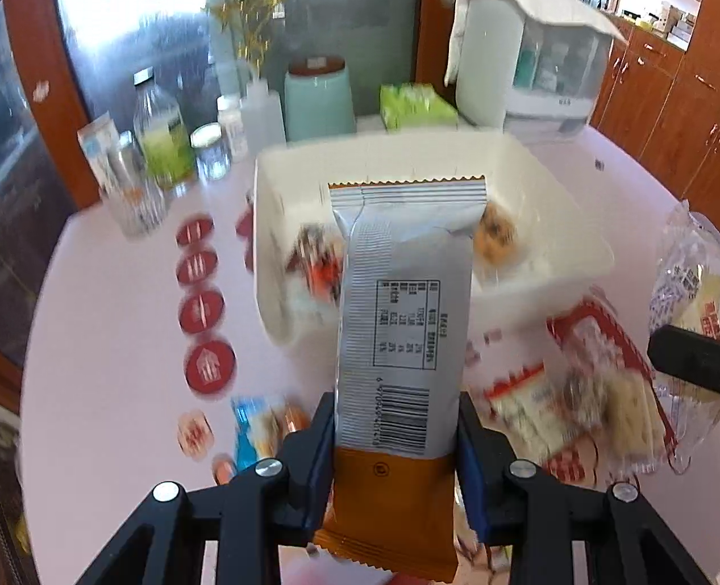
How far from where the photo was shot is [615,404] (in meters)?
0.233

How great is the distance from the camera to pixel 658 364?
93 mm

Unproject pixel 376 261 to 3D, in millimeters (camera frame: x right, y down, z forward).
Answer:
(5, -9, 101)

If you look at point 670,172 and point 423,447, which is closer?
point 423,447

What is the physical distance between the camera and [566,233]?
1.053ft

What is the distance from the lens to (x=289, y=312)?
33.0 centimetres

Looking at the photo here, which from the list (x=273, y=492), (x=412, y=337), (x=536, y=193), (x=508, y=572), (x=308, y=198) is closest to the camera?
(x=273, y=492)

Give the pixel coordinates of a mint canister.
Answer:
[319,98]

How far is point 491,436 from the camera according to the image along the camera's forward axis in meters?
0.086

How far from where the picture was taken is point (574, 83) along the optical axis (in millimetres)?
445

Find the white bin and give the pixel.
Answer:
(279, 300)

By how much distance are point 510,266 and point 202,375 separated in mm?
317

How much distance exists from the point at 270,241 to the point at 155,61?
1.296 feet

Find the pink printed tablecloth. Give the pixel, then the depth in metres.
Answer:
[120,362], 0.309 metres

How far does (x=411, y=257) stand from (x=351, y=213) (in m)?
0.024

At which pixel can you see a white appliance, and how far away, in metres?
(529, 67), 0.416 metres

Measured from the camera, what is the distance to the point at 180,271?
0.379 meters

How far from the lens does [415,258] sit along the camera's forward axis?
98 millimetres

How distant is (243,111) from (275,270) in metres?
0.275

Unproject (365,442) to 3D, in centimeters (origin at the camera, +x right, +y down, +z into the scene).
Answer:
(0.1, 4.2, 9.3)

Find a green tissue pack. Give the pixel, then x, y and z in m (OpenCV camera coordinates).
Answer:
(415, 107), at (0.078, -0.282, 0.472)

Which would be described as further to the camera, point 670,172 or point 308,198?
point 670,172
